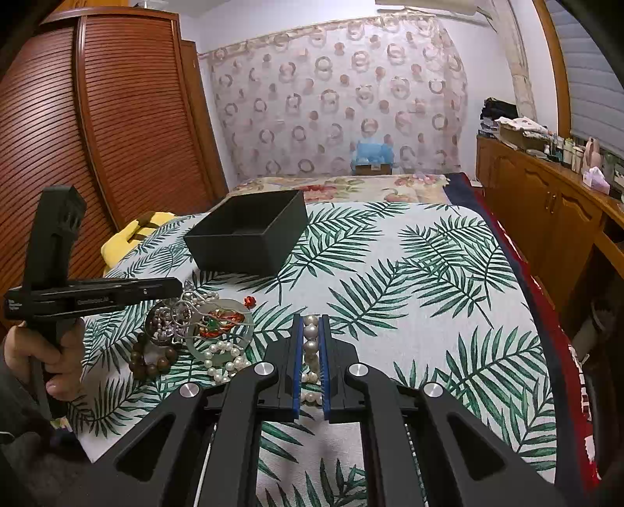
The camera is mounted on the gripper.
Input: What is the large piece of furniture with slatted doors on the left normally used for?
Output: Storing clothes.
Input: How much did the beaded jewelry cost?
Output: Can't tell from the photo.
Input: In the actual world, point (348, 272) is how far from the palm-leaf bedspread @ (410, 281)? Tell me briefly.
Output: Best guess: 2.6 inches.
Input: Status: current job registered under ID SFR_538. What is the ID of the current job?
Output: The current job ID is SFR_538.
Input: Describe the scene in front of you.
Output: You are in a bedroom, looking over a bed with a white cover printed with green leaves. A pile of beaded jewelry and an open black box lie on it, and a string of pearly beads is between your gripper's jaws. Around the bed are a reddish-brown louvered wardrobe, a curtain with a ring pattern, and a wooden cabinet with items on top, and a hand holds another gripper on the left.
